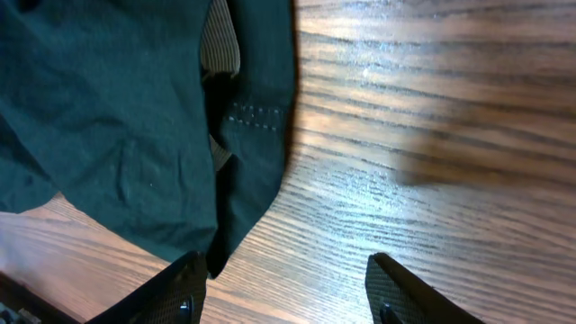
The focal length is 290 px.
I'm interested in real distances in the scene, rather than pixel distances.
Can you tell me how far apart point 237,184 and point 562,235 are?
0.128m

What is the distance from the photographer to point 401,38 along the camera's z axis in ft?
0.305

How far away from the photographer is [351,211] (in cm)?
12.8

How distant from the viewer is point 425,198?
11.1 centimetres

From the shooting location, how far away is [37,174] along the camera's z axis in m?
0.243

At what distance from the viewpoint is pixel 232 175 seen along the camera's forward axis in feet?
0.483

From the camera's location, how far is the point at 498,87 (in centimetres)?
8.7

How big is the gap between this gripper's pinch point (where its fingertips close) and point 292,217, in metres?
0.050

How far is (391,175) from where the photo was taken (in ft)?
0.372

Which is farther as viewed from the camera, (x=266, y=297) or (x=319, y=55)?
(x=266, y=297)

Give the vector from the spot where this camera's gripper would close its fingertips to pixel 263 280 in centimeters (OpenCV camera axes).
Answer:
(-1.3, 3.7, 8.1)

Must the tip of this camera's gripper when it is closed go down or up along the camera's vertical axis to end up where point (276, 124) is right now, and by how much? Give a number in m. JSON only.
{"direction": "up", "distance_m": 0.050}

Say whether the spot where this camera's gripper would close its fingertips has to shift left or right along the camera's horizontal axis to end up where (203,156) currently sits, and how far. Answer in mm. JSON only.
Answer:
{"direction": "left", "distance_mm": 42}

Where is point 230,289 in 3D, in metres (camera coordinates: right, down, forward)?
(-0.037, 0.086, 0.195)

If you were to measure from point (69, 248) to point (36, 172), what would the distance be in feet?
0.309

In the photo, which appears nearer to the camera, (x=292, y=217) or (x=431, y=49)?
(x=431, y=49)

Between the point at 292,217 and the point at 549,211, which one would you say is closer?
the point at 549,211

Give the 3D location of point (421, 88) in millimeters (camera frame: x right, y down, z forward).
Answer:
(45, -24, 97)

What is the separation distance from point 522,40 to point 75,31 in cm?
19.4

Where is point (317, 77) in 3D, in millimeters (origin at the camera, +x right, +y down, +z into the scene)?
(12, -31, 110)

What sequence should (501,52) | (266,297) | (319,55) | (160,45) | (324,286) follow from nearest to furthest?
(501,52) → (319,55) → (160,45) → (324,286) → (266,297)

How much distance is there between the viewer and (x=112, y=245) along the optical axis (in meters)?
0.245

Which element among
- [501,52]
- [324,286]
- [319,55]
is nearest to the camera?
[501,52]

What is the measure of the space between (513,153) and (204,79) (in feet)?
0.397

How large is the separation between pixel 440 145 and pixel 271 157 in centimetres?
6.7

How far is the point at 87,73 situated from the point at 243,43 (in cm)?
10.5

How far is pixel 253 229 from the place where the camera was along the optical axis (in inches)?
6.33
